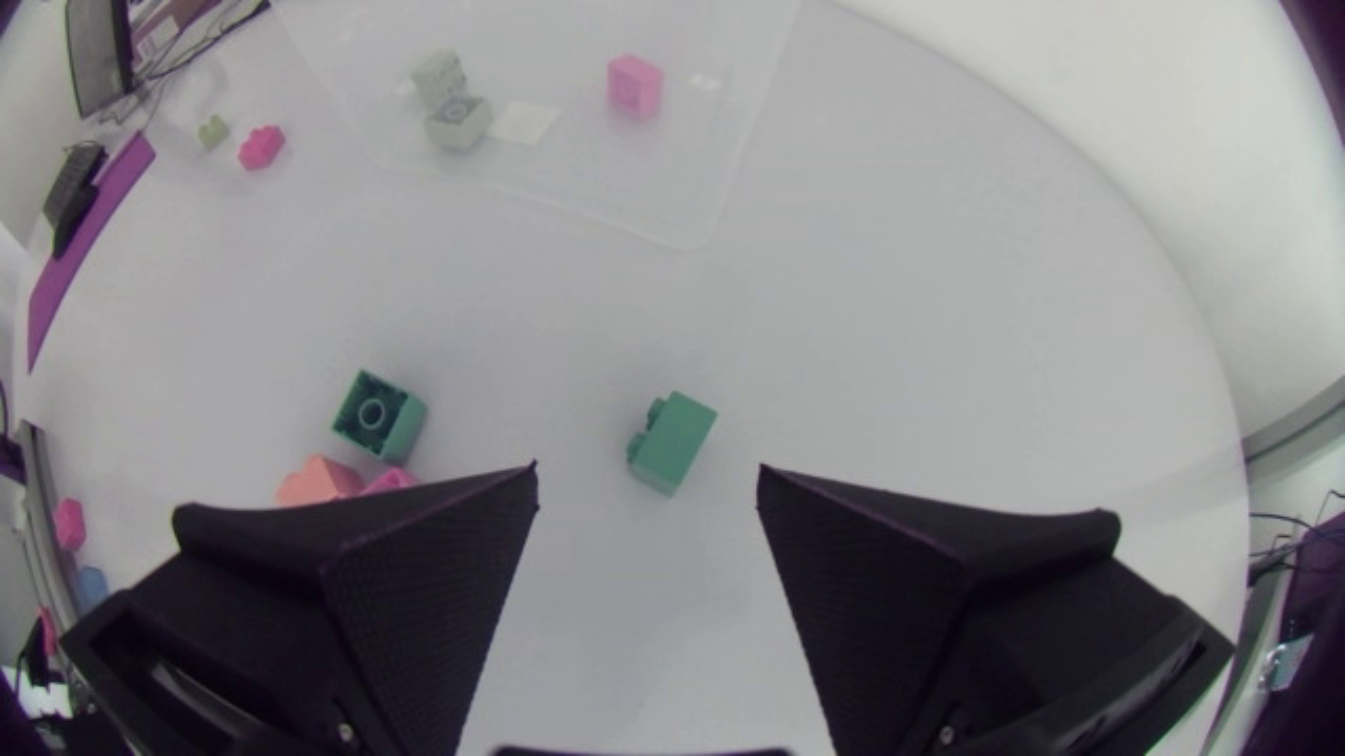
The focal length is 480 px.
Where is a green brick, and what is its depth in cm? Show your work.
Pixel: (660, 450)
Opposite edges: (645, 481), (690, 398)
Apparent span = √((690 - 645)² + (481 - 398)²) = 94 px
Physical span ≈ 3.4 cm
Distance from the camera = focal length × physical span / apparent span = 480 × 3.4 / 94 = 17.4 cm
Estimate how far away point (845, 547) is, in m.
0.072
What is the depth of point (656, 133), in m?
0.169
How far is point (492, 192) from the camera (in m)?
0.253
